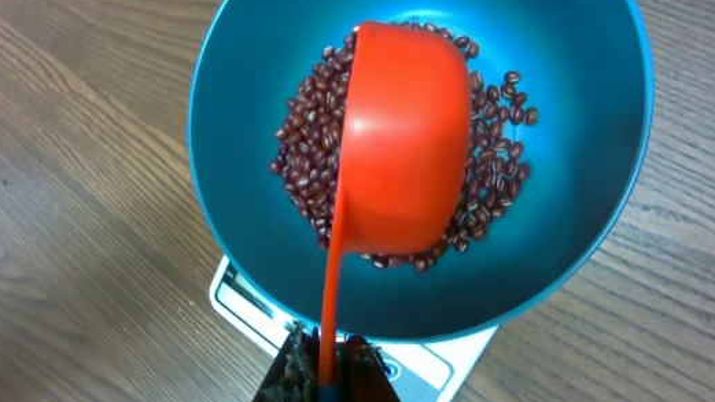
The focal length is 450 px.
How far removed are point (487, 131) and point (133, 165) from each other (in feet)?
0.84

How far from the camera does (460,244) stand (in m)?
0.20

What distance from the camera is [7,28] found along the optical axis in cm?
37.7

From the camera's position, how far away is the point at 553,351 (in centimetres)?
23.1

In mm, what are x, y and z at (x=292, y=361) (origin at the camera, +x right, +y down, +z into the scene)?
(-11, 28, 77)

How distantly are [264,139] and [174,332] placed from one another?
0.17 meters

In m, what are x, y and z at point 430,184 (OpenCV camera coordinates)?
(0.018, -0.004, 0.113)

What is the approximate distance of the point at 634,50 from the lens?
0.13 meters

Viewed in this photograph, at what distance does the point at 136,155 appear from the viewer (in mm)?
323

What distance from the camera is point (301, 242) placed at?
0.702 ft

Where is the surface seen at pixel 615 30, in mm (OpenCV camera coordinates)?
(81, -54, 142)

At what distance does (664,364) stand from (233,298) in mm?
229

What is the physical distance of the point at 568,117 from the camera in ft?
0.60

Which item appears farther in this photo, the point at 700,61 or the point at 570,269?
the point at 700,61

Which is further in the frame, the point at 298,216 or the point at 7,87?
the point at 7,87

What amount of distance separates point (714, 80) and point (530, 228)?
0.404 feet

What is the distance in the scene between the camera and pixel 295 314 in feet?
0.54

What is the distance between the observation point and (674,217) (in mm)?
218

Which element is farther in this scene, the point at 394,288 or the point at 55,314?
the point at 55,314

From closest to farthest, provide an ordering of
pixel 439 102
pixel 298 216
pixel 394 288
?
pixel 439 102 → pixel 394 288 → pixel 298 216

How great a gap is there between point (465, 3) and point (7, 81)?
1.295ft

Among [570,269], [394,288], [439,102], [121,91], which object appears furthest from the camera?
[121,91]

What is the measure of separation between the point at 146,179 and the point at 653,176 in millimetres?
314
